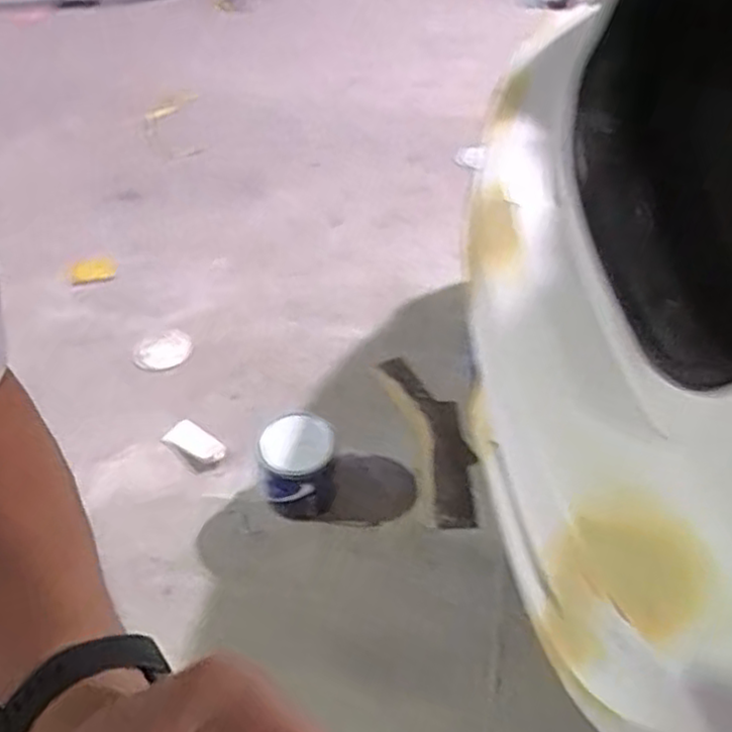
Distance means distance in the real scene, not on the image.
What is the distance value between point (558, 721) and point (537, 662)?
90mm

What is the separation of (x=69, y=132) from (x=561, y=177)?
147.1cm

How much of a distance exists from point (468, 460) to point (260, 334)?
0.561 m

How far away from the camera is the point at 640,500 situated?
769mm

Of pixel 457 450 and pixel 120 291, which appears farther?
pixel 120 291

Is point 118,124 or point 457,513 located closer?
point 457,513

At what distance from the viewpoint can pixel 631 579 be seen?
0.739m

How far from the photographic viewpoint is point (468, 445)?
4.996 ft

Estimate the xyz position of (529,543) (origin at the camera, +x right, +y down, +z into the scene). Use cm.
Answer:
(19.0, 20.6, 86.4)

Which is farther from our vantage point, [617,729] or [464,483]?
[464,483]

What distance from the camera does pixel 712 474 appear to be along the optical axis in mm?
690

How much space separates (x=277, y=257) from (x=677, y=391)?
1.253m

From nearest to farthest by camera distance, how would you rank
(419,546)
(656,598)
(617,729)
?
(656,598), (617,729), (419,546)

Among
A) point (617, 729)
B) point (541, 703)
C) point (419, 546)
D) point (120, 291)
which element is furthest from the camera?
point (120, 291)

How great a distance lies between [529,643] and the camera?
1264 mm

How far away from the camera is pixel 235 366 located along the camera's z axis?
1632 mm

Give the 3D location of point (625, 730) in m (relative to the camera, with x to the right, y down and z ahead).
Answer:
(0.272, 0.382, 0.783)

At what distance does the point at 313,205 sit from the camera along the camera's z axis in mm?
1979

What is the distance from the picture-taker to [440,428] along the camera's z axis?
1.556 meters

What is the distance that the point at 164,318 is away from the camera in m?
1.687

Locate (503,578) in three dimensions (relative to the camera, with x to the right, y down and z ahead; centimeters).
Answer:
(25.0, 38.6, 135.8)

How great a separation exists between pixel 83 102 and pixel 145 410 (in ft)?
3.208

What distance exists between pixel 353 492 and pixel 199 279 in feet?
2.190
